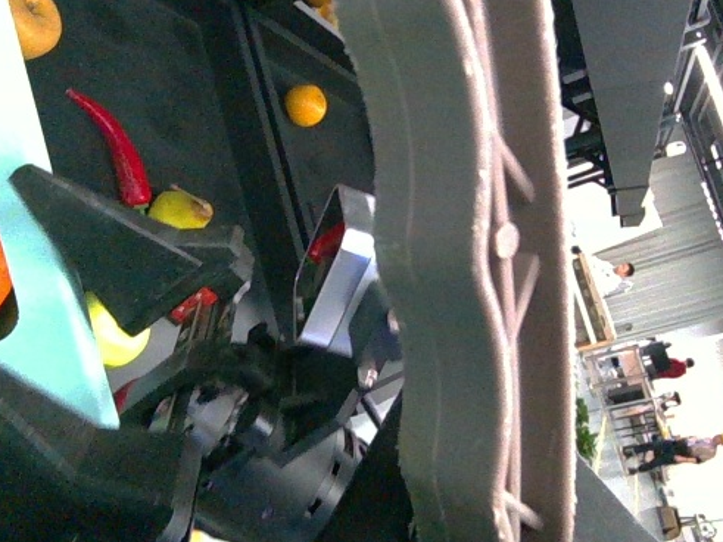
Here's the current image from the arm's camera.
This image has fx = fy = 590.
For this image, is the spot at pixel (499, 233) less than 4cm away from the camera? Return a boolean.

False

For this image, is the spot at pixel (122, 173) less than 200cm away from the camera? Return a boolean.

True

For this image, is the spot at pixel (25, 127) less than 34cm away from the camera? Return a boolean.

True

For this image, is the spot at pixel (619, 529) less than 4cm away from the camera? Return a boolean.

False

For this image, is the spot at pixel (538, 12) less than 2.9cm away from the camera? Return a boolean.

False

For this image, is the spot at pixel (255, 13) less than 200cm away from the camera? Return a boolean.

True

